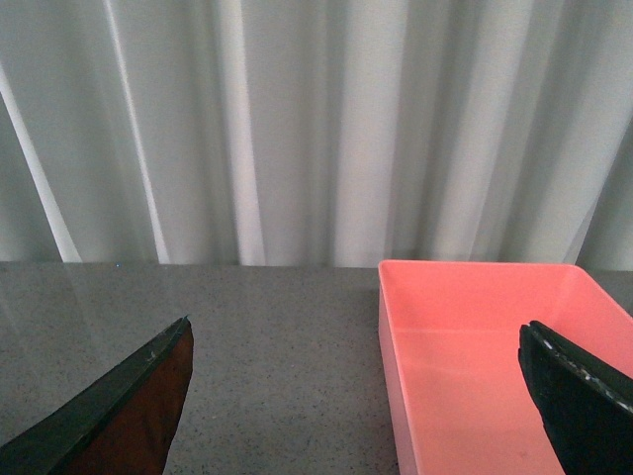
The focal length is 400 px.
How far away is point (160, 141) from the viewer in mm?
560

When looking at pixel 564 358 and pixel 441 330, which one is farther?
pixel 441 330

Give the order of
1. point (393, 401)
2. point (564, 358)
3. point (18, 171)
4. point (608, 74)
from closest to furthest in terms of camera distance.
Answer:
point (564, 358), point (393, 401), point (608, 74), point (18, 171)

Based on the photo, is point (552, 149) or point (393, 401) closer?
point (393, 401)

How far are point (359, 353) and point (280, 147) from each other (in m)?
0.307

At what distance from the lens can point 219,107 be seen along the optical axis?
1.894 ft

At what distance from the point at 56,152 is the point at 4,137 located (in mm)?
82

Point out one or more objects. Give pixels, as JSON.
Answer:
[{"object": "pink bin", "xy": [475, 346]}]

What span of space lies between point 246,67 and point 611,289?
64.1 centimetres

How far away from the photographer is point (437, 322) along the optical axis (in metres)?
0.518

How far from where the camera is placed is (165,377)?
85 mm

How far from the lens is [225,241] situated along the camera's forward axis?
0.707m

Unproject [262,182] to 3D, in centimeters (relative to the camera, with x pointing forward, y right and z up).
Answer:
(58.4, -8.0, 8.8)

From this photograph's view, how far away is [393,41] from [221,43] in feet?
0.728

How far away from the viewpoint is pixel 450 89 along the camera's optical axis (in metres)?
0.549

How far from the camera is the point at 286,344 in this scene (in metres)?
0.502

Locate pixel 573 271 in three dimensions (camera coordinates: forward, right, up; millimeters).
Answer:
(476, 312, -36)

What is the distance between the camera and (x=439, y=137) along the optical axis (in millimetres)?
589
